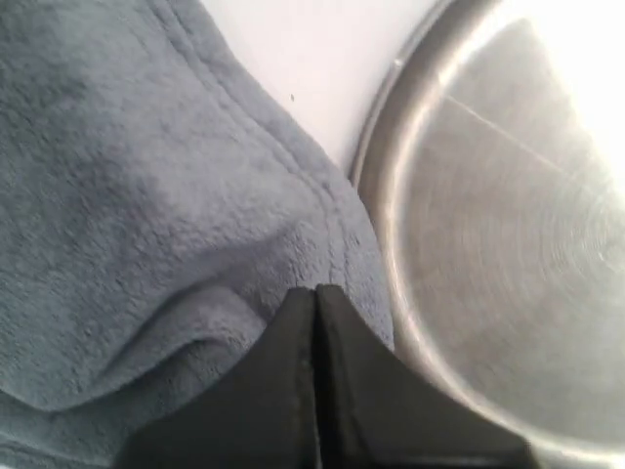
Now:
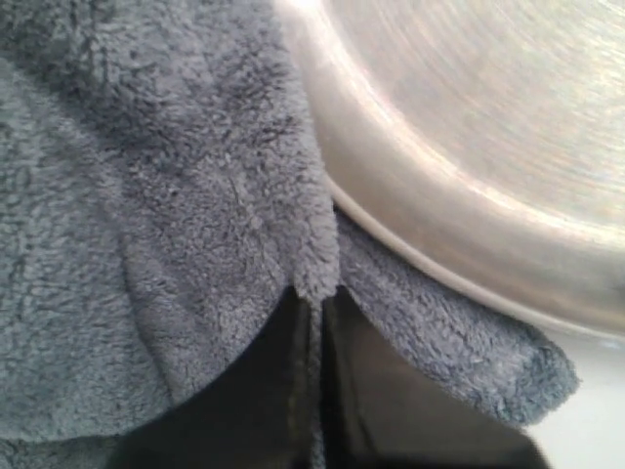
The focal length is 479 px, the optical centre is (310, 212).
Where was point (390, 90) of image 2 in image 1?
[440, 351]
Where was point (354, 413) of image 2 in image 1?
on the gripper
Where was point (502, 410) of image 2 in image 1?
out of view
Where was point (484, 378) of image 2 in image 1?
out of view
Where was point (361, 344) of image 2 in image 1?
on the gripper
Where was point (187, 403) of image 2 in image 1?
on the gripper
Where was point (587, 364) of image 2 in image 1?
out of view
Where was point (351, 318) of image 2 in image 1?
on the gripper
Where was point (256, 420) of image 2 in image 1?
on the gripper
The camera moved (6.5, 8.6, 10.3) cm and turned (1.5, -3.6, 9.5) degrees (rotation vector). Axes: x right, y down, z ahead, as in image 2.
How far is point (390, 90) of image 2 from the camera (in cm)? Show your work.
Match in image 1: (440, 351)
Lens distortion: small
With the camera's turn undone = (440, 351) rotated by (-1.5, 3.6, -9.5) degrees = (497, 341)
Shift in y = 341 − 90 = 251 px
Pixels from centre = 341 − 212 = 129 px
Depth = (focal length × move down − pixels from centre × move ahead) / shift = (479 × 8.6 − 129 × 10.3) / 251 = (4119.4 − 1328.7) / 251 = 2790.7 / 251 = 11.1 cm
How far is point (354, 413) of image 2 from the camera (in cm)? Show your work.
Match in image 1: it moves with the camera, so can't triangulate
Estimated depth ≈ 6.3 cm
